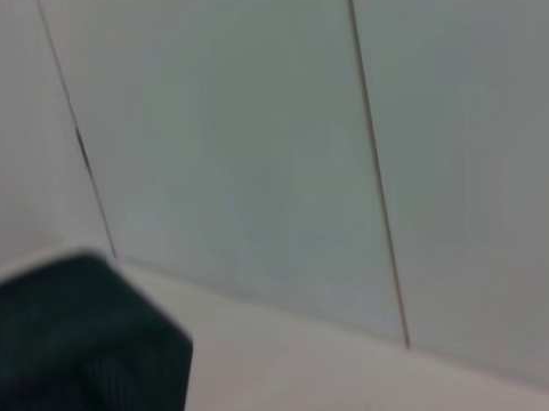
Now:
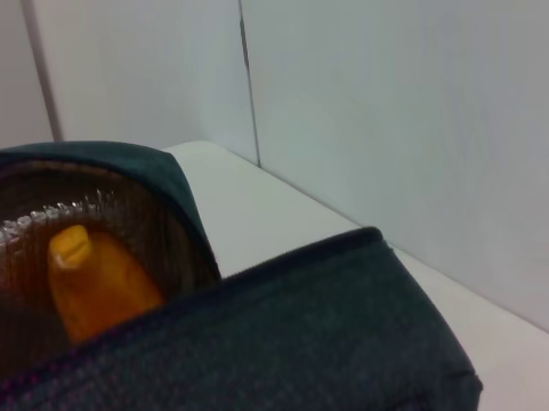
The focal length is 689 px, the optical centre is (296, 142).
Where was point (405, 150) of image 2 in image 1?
[224, 207]
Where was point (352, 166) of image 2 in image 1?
[187, 233]
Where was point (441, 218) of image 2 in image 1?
[263, 259]
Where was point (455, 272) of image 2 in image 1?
[284, 303]
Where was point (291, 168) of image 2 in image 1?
[139, 249]
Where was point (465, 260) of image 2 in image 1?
[288, 291]
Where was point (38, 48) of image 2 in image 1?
out of view
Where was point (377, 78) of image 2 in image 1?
[190, 151]
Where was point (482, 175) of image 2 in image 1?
[282, 213]
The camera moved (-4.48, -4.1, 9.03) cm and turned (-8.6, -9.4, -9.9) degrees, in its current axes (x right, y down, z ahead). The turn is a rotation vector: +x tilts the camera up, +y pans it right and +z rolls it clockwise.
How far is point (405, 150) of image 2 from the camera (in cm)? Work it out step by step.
In image 1: (224, 207)
Lens distortion: small
With the camera's turn undone = (224, 207) rotated by (8.6, 9.4, 9.9) degrees = (336, 100)
Parallax in x = 336 - 405 = -69 px
Pixels from centre = 336 - 296 = 40 px
Depth = (focal length · move right - pixels from centre · move ahead) / parallax = (689 · (-4.48) - 40 · 9.03) / (-69) = (-3086.72 - 361.2) / (-69) = -3447.92 / (-69) = 50.0 cm
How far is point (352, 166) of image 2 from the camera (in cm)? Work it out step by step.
In image 1: (187, 233)
Lens distortion: small
With the camera's turn undone = (187, 233) rotated by (8.6, 9.4, 9.9) degrees = (296, 119)
Parallax in x = 296 - 352 = -56 px
Pixels from centre = 296 - 296 = 0 px
Depth = (focal length · move right - pixels from centre · move ahead) / parallax = (689 · (-4.48) - 0 · 9.03) / (-56) = (-3086.72 - 0) / (-56) = -3086.72 / (-56) = 55.1 cm
